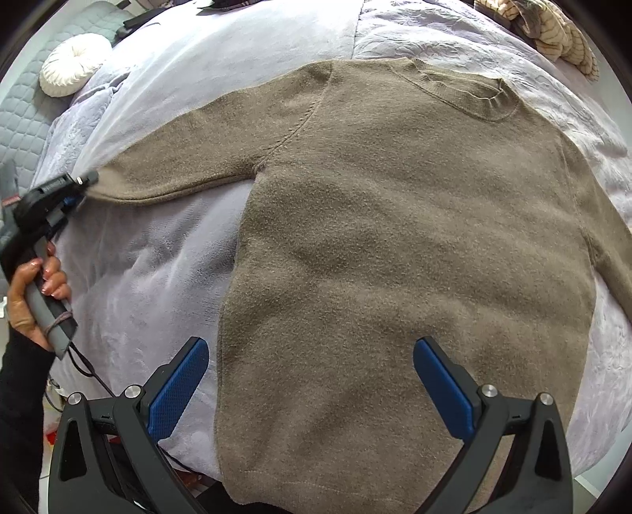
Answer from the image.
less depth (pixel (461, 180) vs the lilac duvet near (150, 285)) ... Pixel (461, 180)
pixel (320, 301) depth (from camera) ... 0.189 m
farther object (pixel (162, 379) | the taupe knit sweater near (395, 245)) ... The taupe knit sweater near (395, 245)
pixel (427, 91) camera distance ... 0.198 m
